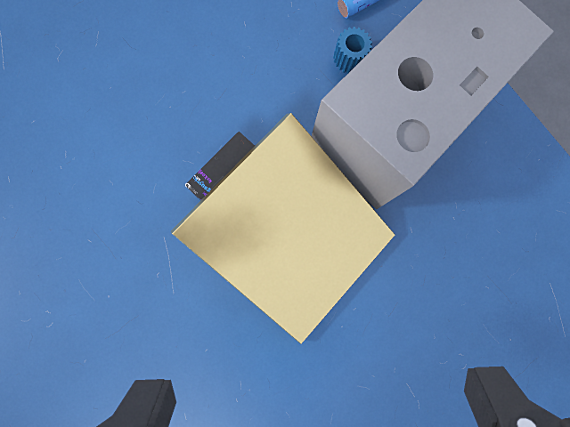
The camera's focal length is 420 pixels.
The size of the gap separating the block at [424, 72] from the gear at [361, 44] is 1.2 cm.
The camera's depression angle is 81 degrees.
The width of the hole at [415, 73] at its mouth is 1.9 cm.
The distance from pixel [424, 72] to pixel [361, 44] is 7.7 cm.
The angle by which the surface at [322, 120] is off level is 90 degrees.
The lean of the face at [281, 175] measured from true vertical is 65 degrees.
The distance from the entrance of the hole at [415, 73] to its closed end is 2.1 cm.
